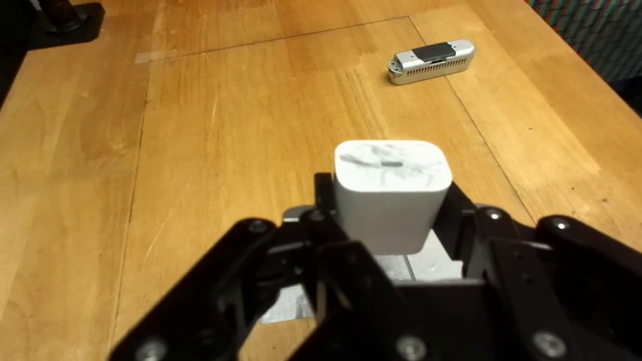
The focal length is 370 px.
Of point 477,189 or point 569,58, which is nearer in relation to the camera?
point 477,189

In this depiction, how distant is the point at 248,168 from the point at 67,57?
29.2cm

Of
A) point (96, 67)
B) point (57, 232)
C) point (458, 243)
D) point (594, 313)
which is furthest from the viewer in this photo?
point (96, 67)

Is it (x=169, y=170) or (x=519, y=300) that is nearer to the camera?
(x=519, y=300)

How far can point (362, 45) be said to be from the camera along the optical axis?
1.373 ft

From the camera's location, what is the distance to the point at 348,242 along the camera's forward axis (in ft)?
0.34

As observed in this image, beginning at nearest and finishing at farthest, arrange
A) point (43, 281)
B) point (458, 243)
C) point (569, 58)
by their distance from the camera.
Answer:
point (458, 243) → point (43, 281) → point (569, 58)

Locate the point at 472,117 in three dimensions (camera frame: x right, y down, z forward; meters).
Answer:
(0.141, -0.061, 0.345)

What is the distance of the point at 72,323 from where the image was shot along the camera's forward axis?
25.1cm

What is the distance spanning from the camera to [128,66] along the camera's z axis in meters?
0.42

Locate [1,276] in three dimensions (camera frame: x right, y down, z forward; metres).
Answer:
(-0.239, 0.070, 0.274)

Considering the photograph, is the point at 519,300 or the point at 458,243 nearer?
the point at 519,300

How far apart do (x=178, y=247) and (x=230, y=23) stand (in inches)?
12.06

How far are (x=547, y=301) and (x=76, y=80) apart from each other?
478 millimetres

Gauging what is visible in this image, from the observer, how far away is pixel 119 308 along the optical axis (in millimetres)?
256

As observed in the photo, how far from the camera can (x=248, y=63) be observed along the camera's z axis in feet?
1.34

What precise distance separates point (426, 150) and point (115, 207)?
26.5 centimetres

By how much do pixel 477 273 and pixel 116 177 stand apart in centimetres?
31.3

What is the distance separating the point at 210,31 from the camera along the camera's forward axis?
450 mm

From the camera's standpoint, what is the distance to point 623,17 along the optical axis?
3.297ft

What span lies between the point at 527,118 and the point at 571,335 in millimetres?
314

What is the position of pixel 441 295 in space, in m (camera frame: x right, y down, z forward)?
(0.031, 0.029, 0.095)

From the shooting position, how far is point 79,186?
12.60 inches
